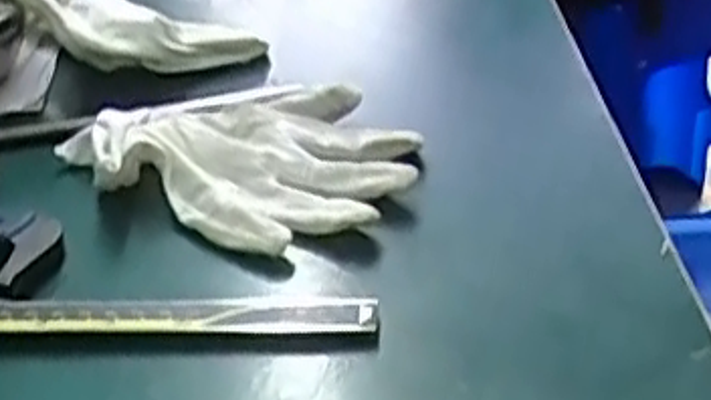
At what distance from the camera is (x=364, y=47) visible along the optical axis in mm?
677

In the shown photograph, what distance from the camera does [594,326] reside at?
0.397m

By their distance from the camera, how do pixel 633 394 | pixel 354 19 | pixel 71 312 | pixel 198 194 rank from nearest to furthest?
pixel 633 394 < pixel 71 312 < pixel 198 194 < pixel 354 19

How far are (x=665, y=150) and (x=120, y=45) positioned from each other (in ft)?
3.375

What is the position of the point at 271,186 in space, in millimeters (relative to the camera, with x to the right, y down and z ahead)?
(-34, -5, 470)

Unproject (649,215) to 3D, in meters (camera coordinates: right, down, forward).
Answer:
(0.112, 0.006, 0.442)

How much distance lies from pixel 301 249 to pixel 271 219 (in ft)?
0.057

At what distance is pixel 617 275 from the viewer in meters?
0.417

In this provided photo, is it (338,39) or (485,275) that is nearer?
(485,275)

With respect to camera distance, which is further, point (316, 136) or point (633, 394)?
point (316, 136)

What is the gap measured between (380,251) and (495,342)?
0.062m

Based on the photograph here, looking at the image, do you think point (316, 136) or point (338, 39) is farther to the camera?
point (338, 39)

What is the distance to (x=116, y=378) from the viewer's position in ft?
1.293

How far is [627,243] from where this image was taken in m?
0.433

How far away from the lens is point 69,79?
0.581 meters

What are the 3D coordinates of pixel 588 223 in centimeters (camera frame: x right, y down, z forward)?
(9.3, 0.9, 46.6)

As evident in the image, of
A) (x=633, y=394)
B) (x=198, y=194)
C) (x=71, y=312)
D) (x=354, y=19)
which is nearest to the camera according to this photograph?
(x=633, y=394)

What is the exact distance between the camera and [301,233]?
0.448m

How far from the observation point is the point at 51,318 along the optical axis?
412 mm

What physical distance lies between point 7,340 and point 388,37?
31.4cm

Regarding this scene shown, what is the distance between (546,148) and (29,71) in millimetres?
261

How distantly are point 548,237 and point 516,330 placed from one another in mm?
69

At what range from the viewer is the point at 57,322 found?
410 millimetres
